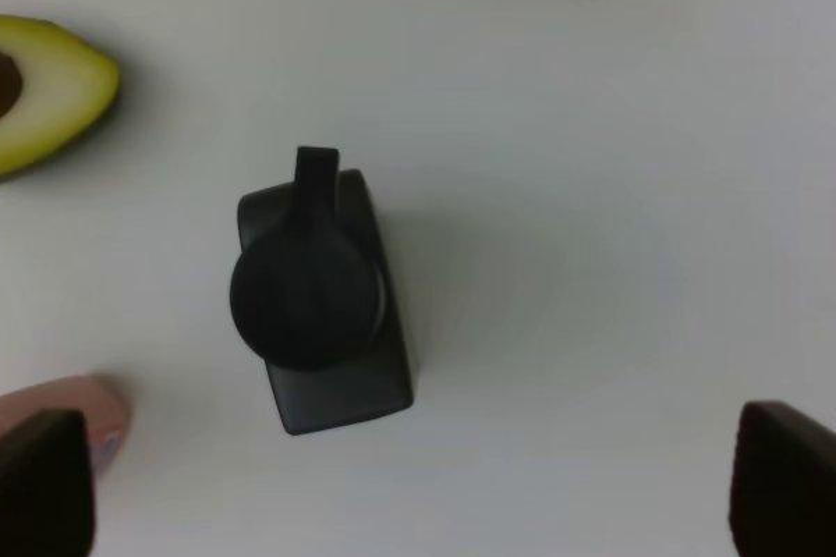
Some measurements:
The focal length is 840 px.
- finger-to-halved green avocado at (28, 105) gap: 222 millimetres
